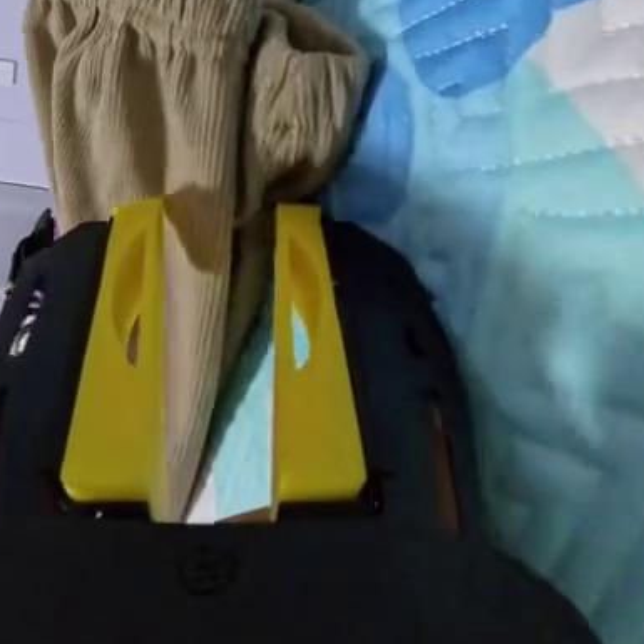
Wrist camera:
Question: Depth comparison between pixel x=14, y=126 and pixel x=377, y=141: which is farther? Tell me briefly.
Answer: The farther one is pixel x=14, y=126.

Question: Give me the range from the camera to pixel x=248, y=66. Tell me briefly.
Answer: Close to 11.7cm.

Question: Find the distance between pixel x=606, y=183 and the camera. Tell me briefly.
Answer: Somewhere near 7.2cm.

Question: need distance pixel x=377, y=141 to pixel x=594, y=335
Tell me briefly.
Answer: Just about 7.8cm.

